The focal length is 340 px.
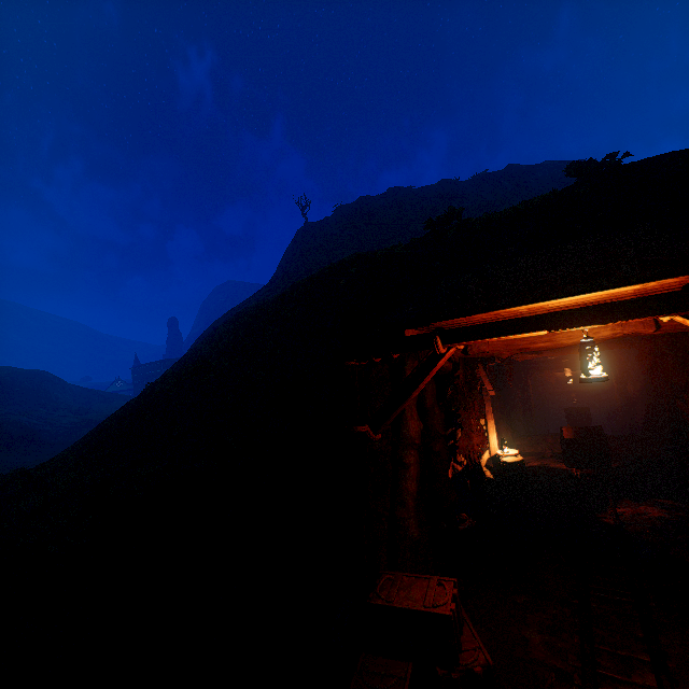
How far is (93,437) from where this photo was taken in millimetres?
12133

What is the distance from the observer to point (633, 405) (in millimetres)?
15305

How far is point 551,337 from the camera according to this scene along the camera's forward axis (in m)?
5.37

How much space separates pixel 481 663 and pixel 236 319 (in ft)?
52.0

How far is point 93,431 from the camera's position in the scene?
43.3 feet

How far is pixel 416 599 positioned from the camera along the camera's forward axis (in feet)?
14.2

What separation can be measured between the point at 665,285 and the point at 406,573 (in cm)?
478

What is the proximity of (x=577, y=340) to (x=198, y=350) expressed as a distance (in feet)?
56.8

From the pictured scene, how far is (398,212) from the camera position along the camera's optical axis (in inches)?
1352

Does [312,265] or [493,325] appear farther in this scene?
[312,265]

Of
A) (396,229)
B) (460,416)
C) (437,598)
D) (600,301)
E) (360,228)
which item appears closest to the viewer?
(437,598)

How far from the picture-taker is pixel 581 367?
3307mm

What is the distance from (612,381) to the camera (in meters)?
18.3

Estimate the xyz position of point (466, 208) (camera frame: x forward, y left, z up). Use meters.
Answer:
(33.56, -11.90, 13.27)

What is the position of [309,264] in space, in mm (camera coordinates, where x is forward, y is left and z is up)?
(34219, 3475, 7967)

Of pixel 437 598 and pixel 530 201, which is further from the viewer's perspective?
pixel 530 201

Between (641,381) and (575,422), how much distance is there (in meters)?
3.19

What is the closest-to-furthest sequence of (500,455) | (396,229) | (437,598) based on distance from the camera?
1. (437,598)
2. (500,455)
3. (396,229)

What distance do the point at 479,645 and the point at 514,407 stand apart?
16.4 metres

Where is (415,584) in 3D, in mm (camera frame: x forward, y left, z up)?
(4617, -945, -3210)

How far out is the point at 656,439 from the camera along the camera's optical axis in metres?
11.3

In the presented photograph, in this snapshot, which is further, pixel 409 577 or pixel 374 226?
pixel 374 226

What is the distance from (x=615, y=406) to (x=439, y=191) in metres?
25.4
